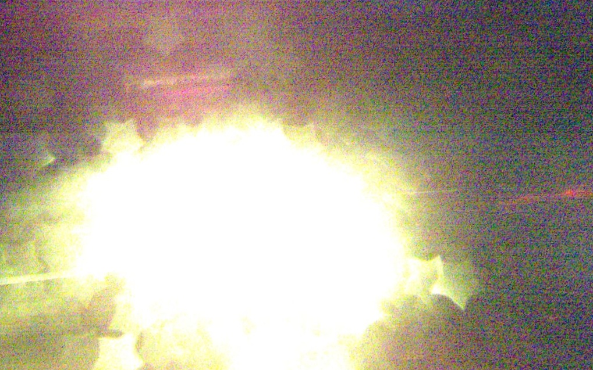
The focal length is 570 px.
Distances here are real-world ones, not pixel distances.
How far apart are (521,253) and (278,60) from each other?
13.6m

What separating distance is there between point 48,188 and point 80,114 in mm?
3806

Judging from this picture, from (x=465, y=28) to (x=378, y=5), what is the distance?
3368 millimetres

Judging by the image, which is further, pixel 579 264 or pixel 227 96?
pixel 227 96

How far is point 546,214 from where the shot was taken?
20.4 ft

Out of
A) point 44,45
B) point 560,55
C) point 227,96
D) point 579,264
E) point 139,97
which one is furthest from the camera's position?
point 560,55

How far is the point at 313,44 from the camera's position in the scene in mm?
19706

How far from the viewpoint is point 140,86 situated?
1611cm

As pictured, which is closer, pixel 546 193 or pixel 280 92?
pixel 546 193

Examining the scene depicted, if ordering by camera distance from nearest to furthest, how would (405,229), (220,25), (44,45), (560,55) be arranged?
(405,229)
(44,45)
(220,25)
(560,55)

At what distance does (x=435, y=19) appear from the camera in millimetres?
22909

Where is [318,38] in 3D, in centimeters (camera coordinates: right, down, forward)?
(72, -489, 1987)

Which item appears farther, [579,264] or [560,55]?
[560,55]

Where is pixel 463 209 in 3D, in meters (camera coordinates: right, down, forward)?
(1.46, 0.19, 5.44)

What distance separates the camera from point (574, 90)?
29.7 m

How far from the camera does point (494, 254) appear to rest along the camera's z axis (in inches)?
224

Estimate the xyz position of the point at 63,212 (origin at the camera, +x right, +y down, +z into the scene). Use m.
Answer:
(-4.05, 0.48, 9.56)

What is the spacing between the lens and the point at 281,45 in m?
17.8

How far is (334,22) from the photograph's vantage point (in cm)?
2131

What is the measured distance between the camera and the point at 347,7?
22.0m

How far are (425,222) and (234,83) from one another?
44.7 ft

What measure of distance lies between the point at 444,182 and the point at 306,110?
14.0 metres

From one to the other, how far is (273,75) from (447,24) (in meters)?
8.13
